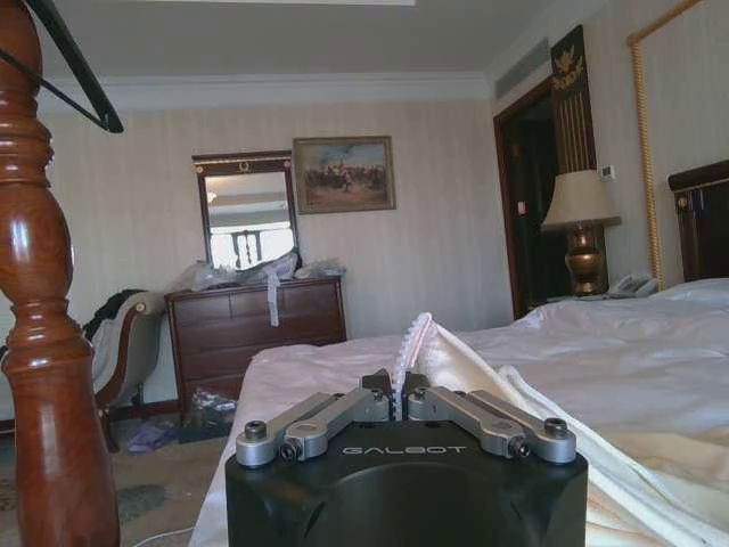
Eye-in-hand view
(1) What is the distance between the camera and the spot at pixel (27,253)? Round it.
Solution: 50 centimetres.
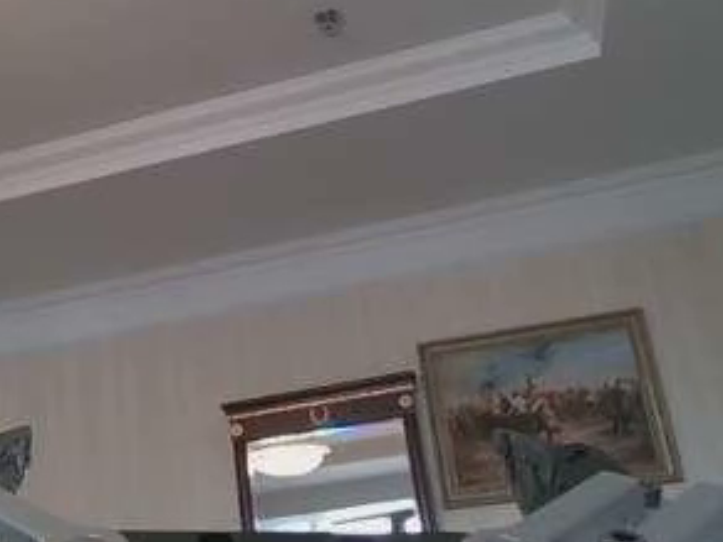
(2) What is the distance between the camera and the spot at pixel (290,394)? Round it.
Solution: 378 centimetres.
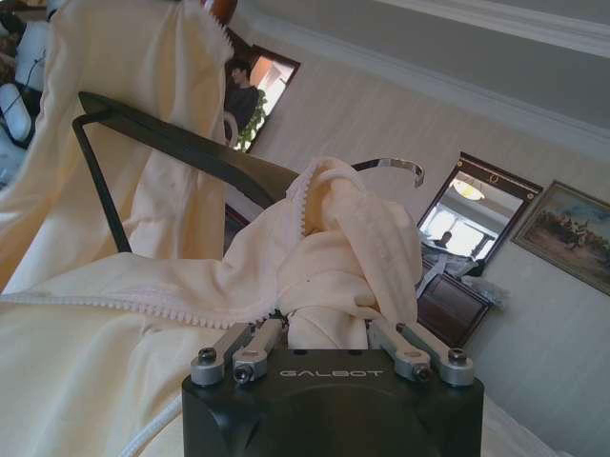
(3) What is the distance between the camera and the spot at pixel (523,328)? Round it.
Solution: 304 centimetres.
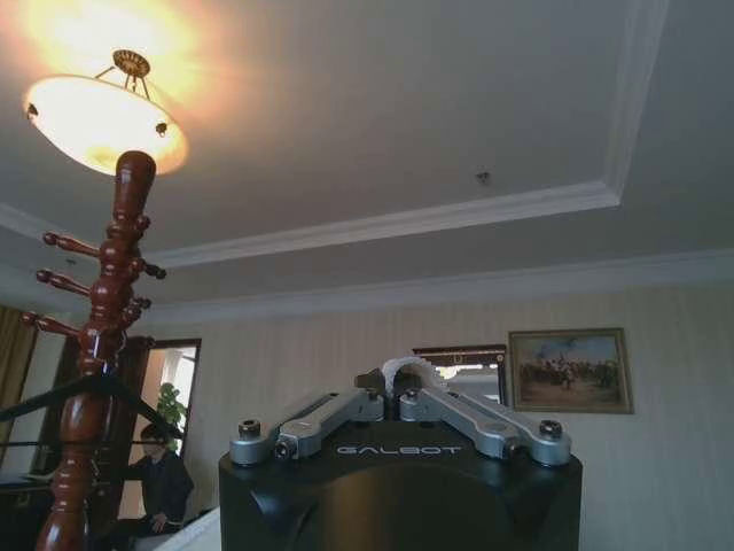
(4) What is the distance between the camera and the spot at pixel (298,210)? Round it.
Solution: 311 centimetres.
